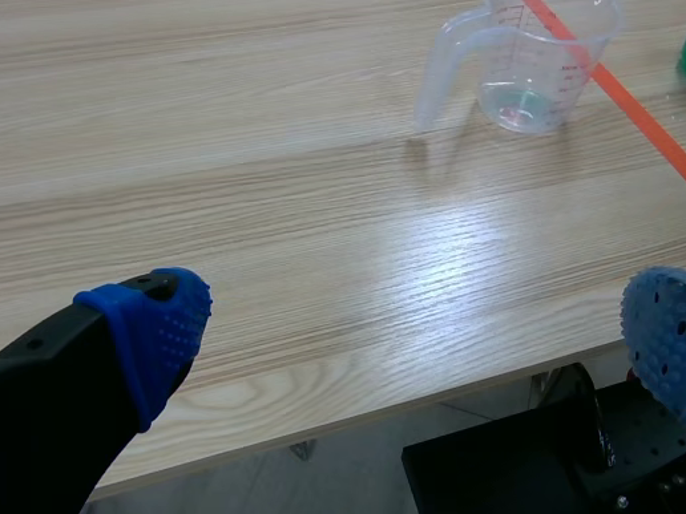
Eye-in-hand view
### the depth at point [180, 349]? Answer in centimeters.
Roughly 10.4 cm.

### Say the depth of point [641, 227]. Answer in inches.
Roughly 13.4 in.

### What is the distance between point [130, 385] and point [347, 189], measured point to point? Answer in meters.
Roughly 0.282 m.

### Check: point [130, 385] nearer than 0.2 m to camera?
Yes.

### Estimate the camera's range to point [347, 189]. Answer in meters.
Roughly 0.363 m.

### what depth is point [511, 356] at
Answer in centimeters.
Roughly 28.4 cm.

